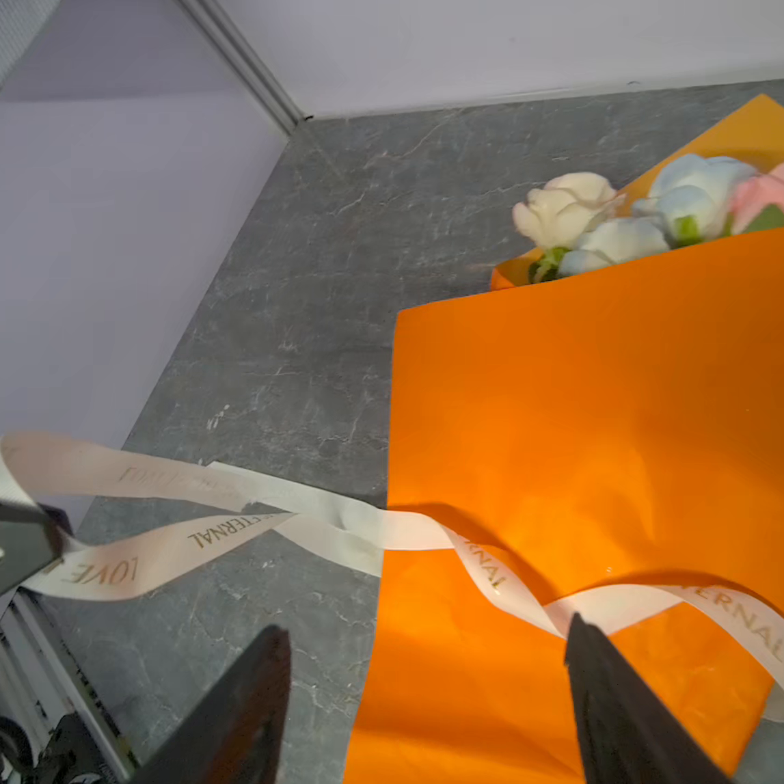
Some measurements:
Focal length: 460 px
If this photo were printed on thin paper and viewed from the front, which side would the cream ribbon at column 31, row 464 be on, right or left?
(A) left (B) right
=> A
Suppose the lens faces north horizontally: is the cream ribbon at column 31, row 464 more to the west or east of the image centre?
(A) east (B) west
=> B
